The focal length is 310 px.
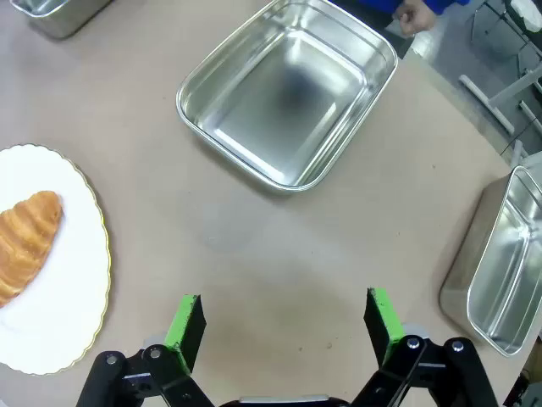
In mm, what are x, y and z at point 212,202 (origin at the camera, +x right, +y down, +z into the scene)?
(-45, -9, 255)

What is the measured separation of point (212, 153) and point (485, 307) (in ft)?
0.986

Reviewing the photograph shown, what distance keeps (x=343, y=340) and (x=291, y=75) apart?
0.790ft

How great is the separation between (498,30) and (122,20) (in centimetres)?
210.1

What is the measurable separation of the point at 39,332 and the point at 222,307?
0.188m

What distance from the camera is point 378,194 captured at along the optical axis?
0.248 metres

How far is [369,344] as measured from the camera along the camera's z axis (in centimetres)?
23.1

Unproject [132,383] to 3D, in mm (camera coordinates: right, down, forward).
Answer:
(-44, 56, 84)

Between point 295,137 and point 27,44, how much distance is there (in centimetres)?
42.0

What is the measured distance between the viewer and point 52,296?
0.232 metres

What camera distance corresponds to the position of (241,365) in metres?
0.232

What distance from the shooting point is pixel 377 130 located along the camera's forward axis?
25.6 cm

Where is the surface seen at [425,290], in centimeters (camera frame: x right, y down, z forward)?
(13.7, 6.6, 23.6)

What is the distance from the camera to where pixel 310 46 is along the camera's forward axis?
0.916 ft

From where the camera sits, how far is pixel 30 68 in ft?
0.962

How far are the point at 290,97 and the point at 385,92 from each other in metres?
0.092

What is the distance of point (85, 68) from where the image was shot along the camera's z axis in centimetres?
28.5

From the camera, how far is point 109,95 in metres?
0.277
